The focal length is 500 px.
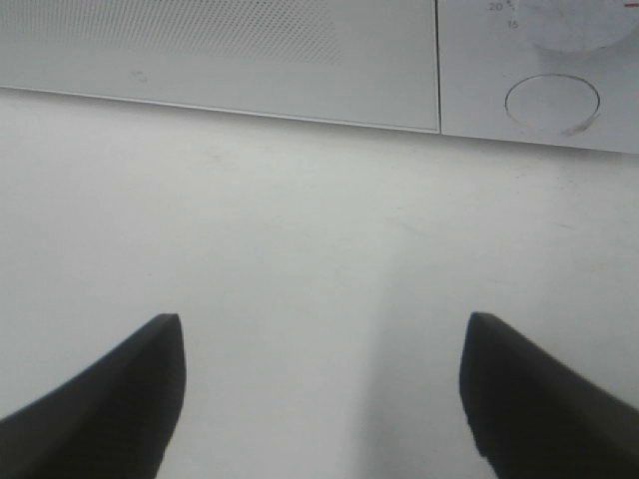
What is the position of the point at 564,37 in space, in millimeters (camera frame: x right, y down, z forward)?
(80, -60, 164)

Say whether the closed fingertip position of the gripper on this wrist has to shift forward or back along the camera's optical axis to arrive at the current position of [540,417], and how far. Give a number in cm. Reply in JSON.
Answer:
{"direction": "back", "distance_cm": 3.5}

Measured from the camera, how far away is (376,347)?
22.4 cm

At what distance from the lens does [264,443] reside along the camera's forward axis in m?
0.21

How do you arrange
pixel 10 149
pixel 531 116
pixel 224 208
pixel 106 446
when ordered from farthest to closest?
pixel 10 149 → pixel 224 208 → pixel 531 116 → pixel 106 446

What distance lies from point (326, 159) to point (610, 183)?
14.2 cm

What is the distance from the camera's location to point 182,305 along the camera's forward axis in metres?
0.26

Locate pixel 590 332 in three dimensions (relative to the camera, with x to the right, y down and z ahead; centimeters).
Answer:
(11.2, 4.7, 20.9)

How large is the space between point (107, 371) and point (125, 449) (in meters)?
0.01

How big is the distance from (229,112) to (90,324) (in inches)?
5.87

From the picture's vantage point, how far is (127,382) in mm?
89

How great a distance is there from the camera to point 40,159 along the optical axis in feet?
1.10

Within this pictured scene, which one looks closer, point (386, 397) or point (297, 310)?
point (386, 397)

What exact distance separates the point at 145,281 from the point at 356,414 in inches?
5.25

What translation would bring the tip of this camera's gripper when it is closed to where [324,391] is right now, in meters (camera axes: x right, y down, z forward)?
(0.002, 0.044, 0.100)

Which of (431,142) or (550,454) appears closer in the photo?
(550,454)

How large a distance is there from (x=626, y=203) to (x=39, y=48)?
327 mm

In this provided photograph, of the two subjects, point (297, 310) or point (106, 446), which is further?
point (297, 310)

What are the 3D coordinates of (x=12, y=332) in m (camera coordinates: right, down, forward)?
(-0.167, 0.061, 0.273)

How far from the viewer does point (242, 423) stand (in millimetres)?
221

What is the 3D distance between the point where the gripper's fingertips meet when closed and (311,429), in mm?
110

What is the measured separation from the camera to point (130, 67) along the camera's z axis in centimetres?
28.6

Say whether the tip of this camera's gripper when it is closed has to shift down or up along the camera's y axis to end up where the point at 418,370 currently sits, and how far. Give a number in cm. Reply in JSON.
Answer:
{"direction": "down", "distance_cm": 3.4}

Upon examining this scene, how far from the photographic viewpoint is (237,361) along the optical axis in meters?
0.24

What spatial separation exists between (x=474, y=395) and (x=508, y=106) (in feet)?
0.50

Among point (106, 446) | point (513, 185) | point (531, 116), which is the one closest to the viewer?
point (106, 446)

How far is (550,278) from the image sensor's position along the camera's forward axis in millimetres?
223
